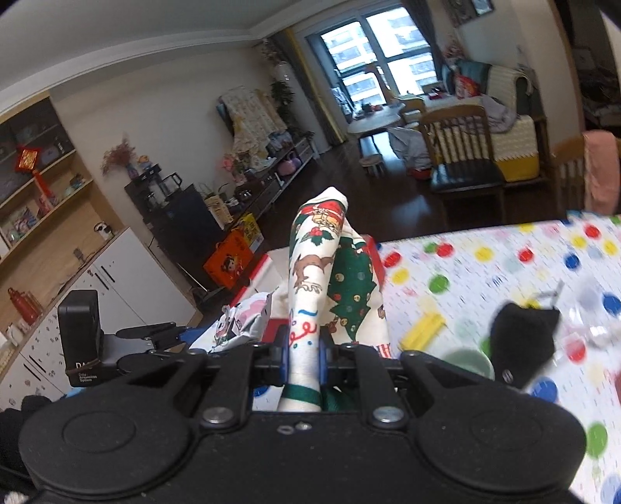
Distance of the spot at x=190, y=318 from the lens in m? Round it. Digits only.
Answer: 2.2
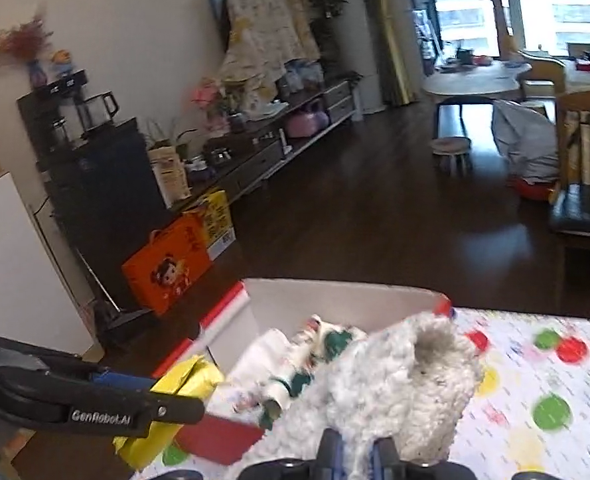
Distance of the spot at x=275, y=199 from the lens in m? Round it. Digits only.
Answer: 3.3
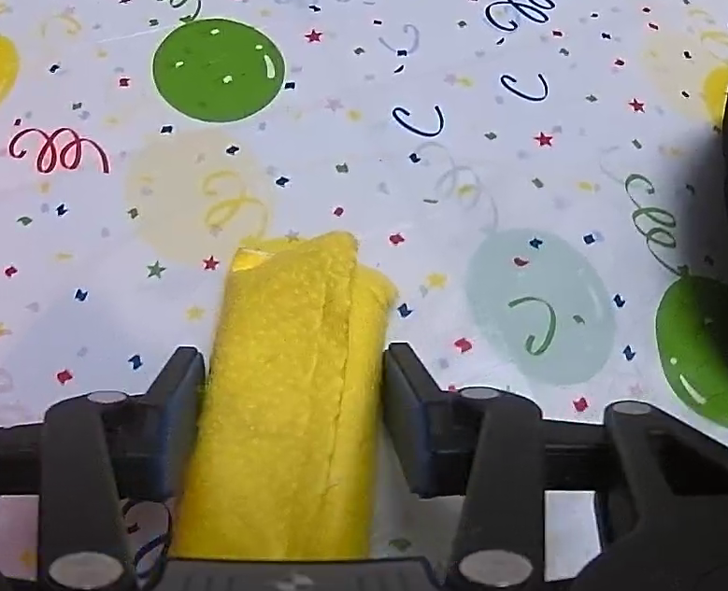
Distance of the spot at x=617, y=360 from the lens in m? Round it. Digits only.
Answer: 0.2
